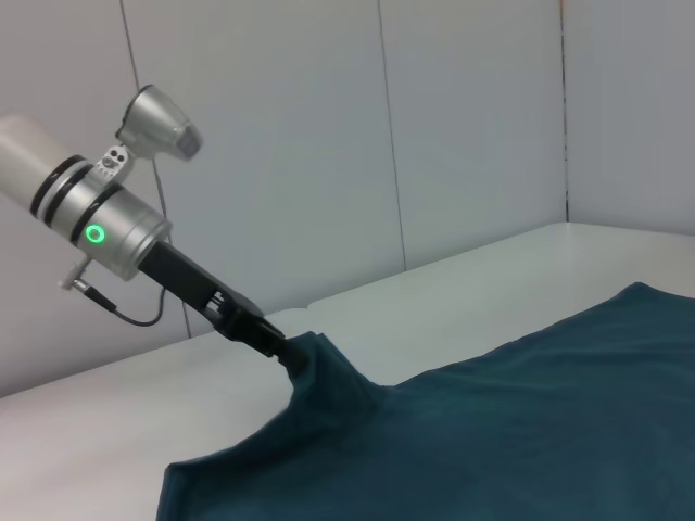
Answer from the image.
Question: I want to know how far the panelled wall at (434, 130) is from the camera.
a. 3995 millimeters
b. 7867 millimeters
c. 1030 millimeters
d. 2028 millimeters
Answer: c

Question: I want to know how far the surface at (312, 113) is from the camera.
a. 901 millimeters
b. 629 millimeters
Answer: a

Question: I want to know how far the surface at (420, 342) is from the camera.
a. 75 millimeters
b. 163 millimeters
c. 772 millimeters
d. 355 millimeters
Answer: c

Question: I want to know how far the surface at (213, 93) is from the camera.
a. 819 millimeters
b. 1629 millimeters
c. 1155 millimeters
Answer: a

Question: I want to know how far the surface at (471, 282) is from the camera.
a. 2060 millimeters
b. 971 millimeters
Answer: b

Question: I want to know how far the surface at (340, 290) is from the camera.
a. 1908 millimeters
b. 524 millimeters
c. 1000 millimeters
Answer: c

